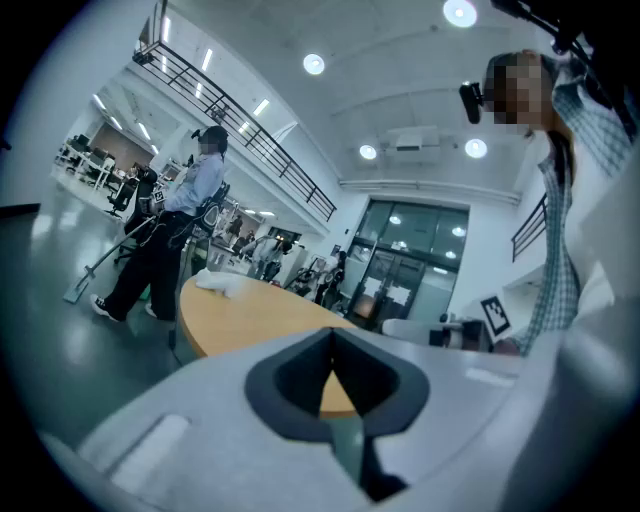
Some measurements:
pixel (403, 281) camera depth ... 3.34 metres
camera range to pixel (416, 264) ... 3.29 metres
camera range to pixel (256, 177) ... 2.95 metres
